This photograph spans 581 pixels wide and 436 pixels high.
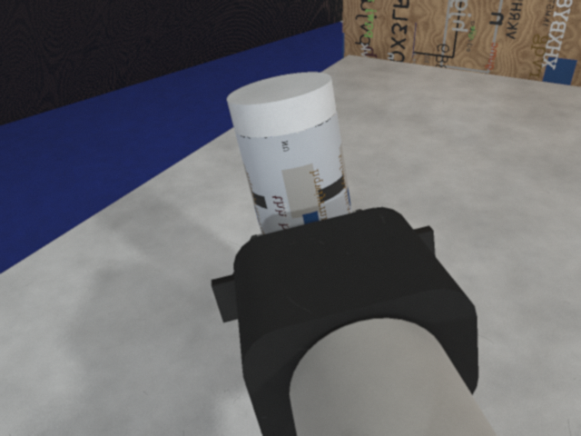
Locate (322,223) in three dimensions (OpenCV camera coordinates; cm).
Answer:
(1.3, 0.2, 20.5)

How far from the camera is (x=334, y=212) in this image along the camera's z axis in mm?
242

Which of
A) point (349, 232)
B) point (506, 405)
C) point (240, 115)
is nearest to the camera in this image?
point (349, 232)

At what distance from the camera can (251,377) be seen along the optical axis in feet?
0.524

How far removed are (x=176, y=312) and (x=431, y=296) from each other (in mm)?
242

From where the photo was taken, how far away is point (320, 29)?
4.206 metres

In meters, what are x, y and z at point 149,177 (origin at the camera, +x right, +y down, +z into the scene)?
(-0.647, -0.185, 2.276)

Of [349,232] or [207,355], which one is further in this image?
[207,355]

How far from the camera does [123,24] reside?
309.1 centimetres

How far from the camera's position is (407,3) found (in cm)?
72.9

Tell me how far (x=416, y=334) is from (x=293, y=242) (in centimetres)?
6.5

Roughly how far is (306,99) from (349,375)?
0.402 feet

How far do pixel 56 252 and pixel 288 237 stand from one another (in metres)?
0.296

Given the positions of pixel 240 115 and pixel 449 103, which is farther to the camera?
pixel 449 103

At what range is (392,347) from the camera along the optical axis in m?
0.141

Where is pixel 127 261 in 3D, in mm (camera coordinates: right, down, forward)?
(-134, 35, 407)

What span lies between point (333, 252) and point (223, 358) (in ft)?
0.552

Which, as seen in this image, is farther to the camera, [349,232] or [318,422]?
[349,232]

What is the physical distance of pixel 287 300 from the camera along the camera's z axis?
0.164m

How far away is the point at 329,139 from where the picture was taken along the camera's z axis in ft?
0.749

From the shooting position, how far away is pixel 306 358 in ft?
0.503

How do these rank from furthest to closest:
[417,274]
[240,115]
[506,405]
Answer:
[506,405] > [240,115] > [417,274]

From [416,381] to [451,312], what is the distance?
0.038 meters
